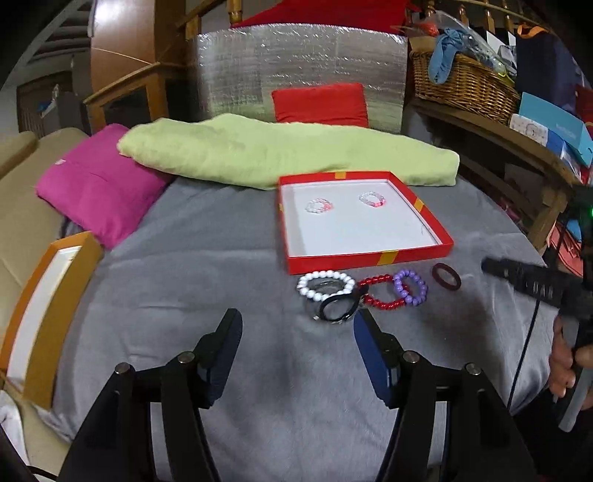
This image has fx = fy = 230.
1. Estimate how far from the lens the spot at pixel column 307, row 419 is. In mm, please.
172 mm
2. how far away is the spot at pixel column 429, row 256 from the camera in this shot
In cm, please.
30.9 cm
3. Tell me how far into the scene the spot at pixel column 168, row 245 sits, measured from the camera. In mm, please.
359 mm
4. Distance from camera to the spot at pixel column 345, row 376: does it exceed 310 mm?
No
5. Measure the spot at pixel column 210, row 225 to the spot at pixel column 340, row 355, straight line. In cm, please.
31.6 cm
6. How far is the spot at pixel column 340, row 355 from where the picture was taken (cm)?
21.9 cm
